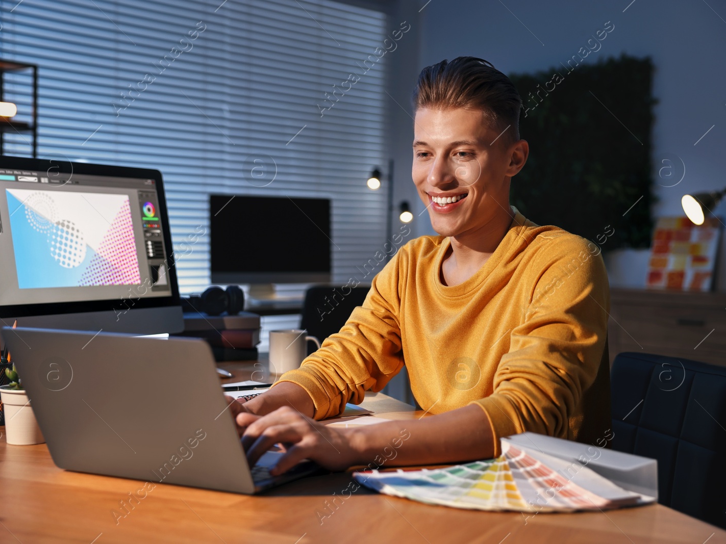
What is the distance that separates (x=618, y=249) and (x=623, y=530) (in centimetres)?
370

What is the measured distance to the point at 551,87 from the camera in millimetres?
4327

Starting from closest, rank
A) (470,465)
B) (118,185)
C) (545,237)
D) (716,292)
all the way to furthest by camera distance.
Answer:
(470,465) < (545,237) < (118,185) < (716,292)

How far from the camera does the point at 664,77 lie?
12.7 ft

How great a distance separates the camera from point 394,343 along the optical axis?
1.42 meters

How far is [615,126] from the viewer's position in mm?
4019

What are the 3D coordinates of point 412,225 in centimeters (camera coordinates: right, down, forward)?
(39, -37, 528)

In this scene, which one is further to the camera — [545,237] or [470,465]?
[545,237]

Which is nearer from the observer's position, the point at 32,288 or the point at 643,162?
the point at 32,288

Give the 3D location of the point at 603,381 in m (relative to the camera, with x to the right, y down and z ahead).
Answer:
(0.45, 0.20, 1.25)

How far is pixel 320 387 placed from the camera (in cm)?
120

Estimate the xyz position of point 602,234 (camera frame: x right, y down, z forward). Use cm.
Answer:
(148, -23, 414)

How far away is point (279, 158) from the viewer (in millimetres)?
4686

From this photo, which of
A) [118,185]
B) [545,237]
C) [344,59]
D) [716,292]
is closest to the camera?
[545,237]

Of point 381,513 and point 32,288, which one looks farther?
point 32,288

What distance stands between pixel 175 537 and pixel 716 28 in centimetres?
400

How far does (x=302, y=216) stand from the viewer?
3.91m

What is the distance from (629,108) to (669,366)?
10.2ft

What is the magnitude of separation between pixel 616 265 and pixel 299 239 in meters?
1.96

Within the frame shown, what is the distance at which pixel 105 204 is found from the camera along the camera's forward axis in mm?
1595

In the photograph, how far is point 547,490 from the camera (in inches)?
29.7

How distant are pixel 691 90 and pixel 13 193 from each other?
3.61 metres

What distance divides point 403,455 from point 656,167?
11.8 feet
